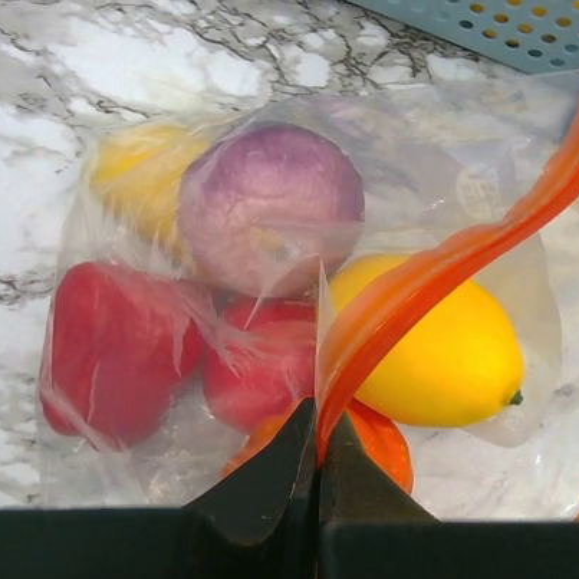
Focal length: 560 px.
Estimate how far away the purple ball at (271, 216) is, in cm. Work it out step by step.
Real size ≈ 7.2 cm
Opposite edges: (271, 124), (271, 295)
Size in pixels = 295 - 124 = 171 px
Distance = focal length · real size / size in pixels = 560 · 7.2 / 171 = 23.6 cm
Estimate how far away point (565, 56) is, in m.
0.323
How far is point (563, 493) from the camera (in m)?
0.346
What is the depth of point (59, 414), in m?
0.254
